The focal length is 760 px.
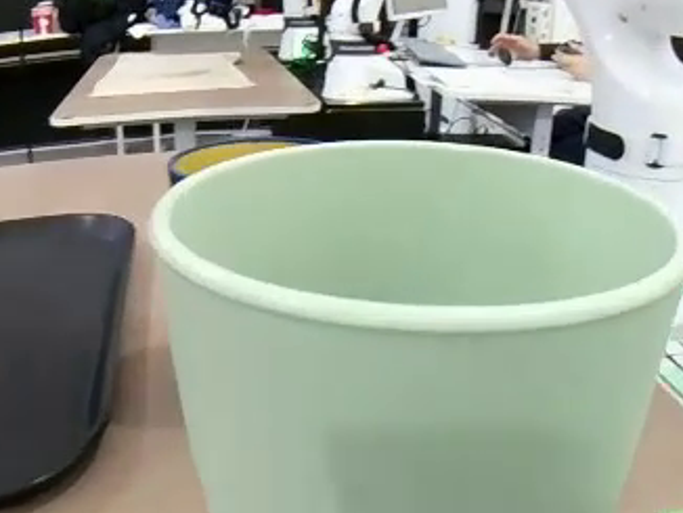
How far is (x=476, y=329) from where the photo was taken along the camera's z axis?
0.075 metres

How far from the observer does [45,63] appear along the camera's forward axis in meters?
4.224

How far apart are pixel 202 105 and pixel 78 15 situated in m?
2.621

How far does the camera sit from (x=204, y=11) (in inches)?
142.13

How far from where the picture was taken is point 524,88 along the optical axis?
182.6cm

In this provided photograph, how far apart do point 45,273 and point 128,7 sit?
3.671 m

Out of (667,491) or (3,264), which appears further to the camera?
(3,264)

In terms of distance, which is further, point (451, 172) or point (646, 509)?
point (646, 509)

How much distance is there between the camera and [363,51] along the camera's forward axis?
1770mm

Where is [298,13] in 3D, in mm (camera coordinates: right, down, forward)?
(-158, -824, 2490)

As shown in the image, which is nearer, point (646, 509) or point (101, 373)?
point (646, 509)

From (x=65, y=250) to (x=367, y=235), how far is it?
1.450ft

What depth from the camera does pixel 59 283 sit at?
1.574ft

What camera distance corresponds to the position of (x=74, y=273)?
1.619ft

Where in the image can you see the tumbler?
[420,361]

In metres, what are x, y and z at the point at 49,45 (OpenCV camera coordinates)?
(-1.662, -1.207, 3.977)

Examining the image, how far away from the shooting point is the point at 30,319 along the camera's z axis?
0.432 m

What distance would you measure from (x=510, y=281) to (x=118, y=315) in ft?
1.007
